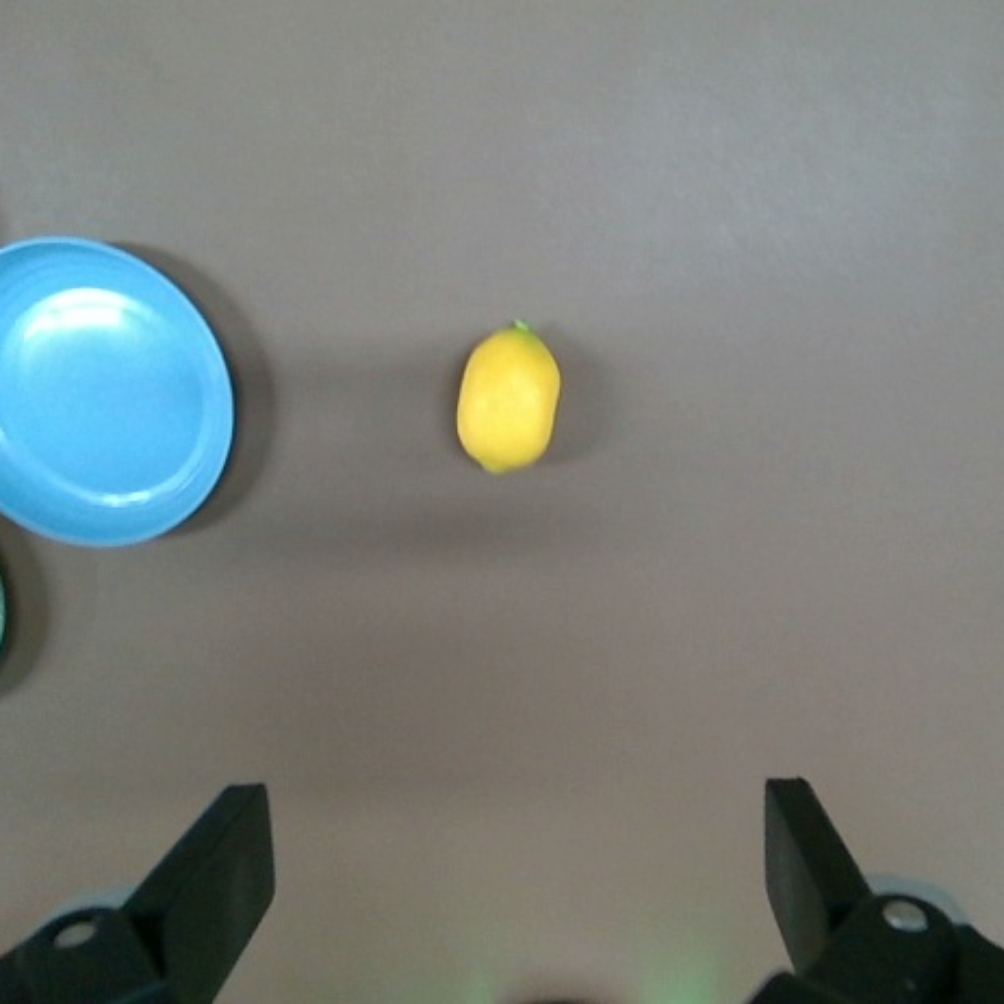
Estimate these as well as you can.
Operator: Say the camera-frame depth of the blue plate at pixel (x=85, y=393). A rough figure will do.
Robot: Roughly 557mm.
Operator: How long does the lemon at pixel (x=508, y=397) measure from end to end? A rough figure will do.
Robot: Maybe 93mm.
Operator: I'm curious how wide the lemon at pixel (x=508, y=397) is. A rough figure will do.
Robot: It's about 62mm across.
